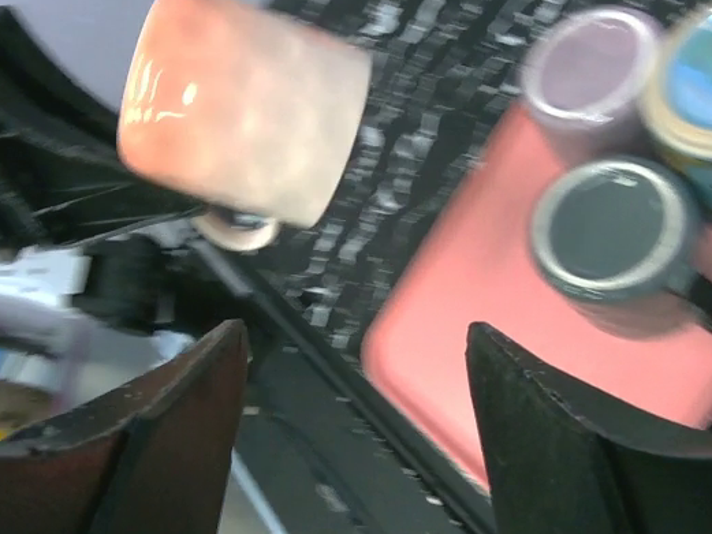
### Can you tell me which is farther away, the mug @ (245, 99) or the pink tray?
the pink tray

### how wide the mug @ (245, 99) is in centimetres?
approximately 8.8cm

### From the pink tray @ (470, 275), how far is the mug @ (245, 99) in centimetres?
approximately 25.5cm

